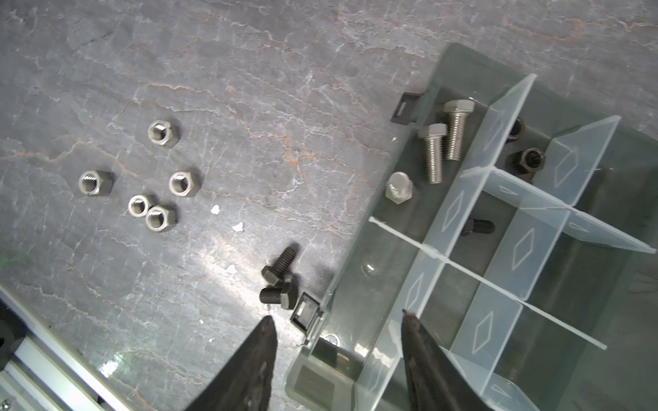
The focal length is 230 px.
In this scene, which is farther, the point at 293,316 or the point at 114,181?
the point at 114,181

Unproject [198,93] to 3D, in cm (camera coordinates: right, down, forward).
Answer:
(-14.3, -10.4, 24.4)

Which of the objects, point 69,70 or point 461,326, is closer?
point 461,326

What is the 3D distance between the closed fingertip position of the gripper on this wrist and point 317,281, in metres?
0.141

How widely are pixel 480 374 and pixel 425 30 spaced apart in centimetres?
28.6

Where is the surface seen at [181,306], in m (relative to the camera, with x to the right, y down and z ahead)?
(-0.158, 0.104, 0.240)

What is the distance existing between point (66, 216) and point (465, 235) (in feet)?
1.352

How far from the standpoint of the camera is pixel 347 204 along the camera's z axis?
0.232m

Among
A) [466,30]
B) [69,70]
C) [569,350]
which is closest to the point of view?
[569,350]

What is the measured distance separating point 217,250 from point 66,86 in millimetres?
238

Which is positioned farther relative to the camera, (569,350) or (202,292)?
(202,292)

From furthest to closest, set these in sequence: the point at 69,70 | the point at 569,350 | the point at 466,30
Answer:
the point at 69,70 → the point at 466,30 → the point at 569,350

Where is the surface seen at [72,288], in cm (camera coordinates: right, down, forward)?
(-28.0, 8.9, 24.8)

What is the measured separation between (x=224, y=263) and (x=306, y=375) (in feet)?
0.417

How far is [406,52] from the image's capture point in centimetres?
23.2

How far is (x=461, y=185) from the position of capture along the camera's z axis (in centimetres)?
19.9

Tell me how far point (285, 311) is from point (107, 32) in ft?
1.115

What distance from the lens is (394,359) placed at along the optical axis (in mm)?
172

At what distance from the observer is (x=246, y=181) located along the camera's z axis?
0.239 meters

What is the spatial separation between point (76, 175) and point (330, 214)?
0.917ft

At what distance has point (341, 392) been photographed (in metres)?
0.213

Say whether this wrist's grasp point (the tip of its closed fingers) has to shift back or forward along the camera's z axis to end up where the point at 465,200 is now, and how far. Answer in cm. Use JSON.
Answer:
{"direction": "forward", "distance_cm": 8.3}

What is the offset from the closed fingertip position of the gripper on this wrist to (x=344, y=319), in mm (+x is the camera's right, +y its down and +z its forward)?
(10, 60, 133)

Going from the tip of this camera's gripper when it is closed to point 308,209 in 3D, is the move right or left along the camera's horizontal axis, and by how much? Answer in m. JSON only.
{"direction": "left", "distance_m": 0.026}

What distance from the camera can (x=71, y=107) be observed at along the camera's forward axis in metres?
0.252

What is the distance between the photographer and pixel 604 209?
0.691 ft

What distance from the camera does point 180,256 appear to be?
9.52 inches
